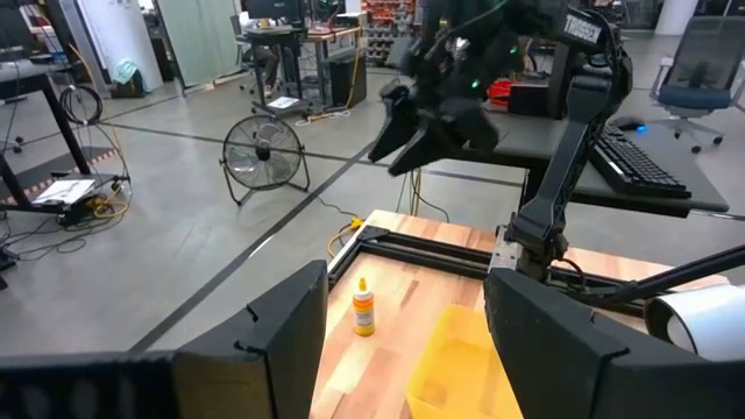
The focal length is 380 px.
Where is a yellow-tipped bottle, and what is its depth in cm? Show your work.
Location: (363, 300)
Opposite edges: (362, 277), (364, 335)
Size in the image = √((364 − 362)² + (335 − 277)²) = 58 px
Real size ≈ 10.0 cm
Depth = focal length × real size / size in the image = 380 × 10.0 / 58 = 65.5 cm
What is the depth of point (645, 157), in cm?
100.3
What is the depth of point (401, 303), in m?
0.713
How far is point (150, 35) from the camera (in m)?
5.283
